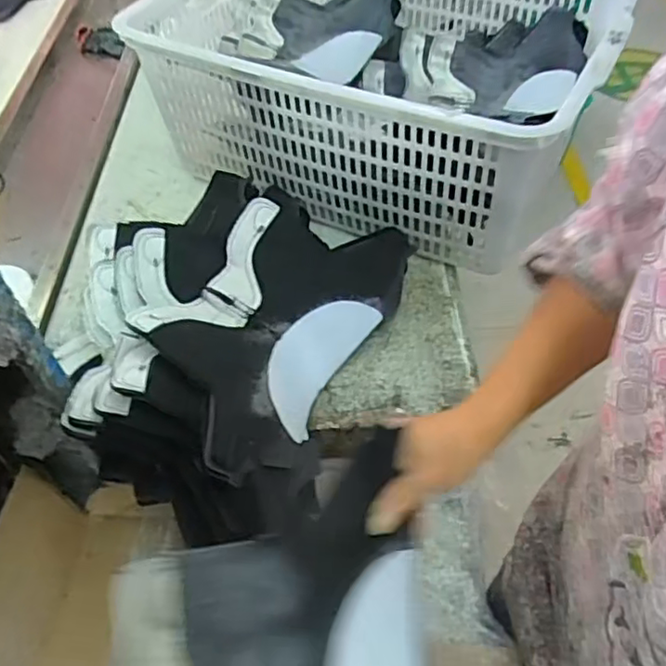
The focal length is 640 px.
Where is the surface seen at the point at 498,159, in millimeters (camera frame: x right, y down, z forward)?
(169, -178, 644)

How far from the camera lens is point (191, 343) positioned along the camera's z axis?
627mm

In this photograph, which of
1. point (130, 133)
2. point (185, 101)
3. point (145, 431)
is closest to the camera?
point (145, 431)

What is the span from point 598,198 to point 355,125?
0.329m

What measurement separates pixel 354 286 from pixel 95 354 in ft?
0.979

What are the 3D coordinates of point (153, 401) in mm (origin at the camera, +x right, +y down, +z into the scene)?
(-155, 59, 562)

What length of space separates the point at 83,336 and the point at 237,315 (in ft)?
0.602

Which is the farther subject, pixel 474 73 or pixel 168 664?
pixel 474 73

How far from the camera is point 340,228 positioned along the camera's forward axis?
845 mm

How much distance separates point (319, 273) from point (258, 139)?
0.194 metres

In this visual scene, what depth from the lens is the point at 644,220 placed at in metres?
0.325

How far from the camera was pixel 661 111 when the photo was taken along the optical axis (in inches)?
11.25

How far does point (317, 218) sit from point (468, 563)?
45.5 centimetres

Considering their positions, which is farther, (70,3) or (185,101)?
(70,3)

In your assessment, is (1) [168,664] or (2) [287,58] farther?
(2) [287,58]

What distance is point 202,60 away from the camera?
2.311 feet

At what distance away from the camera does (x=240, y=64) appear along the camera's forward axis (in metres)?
0.680

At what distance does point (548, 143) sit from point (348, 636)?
46.3 cm

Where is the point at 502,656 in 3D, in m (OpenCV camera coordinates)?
(0.156, 0.296, 0.615)

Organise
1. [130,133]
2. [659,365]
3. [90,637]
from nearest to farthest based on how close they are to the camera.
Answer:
[659,365]
[90,637]
[130,133]

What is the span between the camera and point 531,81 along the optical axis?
825 mm

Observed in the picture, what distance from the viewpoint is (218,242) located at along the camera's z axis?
2.279 feet

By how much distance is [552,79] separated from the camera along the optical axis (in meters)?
0.835
